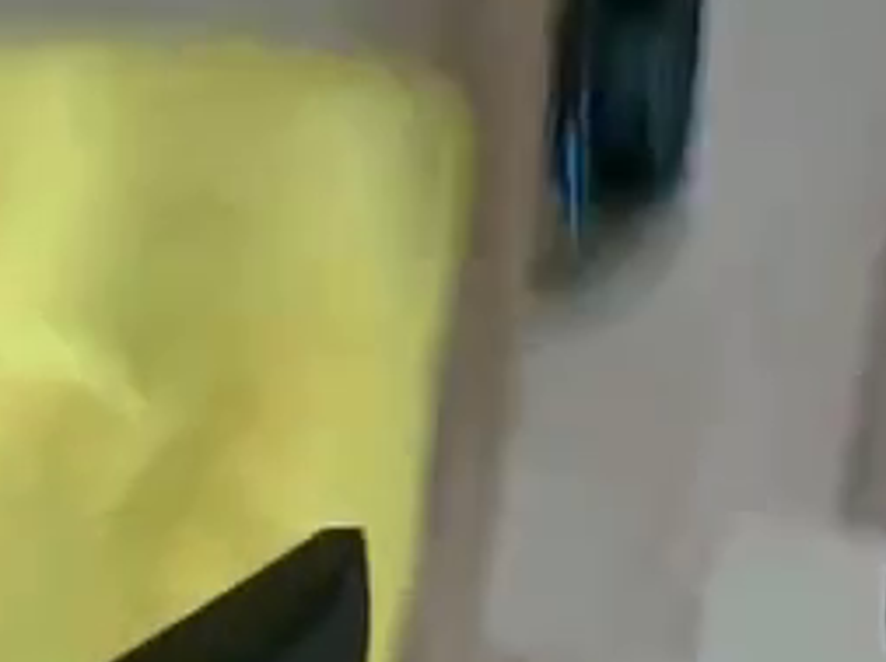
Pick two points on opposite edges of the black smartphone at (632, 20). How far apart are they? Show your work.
True span: about 2.5 cm
Edges: (557, 16), (697, 25)
Span in the image = sqrt((697 - 557)^2 + (25 - 16)^2) = 140 px
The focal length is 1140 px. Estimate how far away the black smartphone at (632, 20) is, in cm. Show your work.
Depth = focal length * true span / span in the image = 1140 * 2.5 / 140 = 20.4 cm
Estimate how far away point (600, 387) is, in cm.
21.2
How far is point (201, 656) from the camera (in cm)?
7.5
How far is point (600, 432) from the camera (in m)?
0.212
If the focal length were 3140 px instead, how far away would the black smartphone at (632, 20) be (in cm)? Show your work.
Depth = focal length * true span / span in the image = 3140 * 2.5 / 140 = 56.1 cm
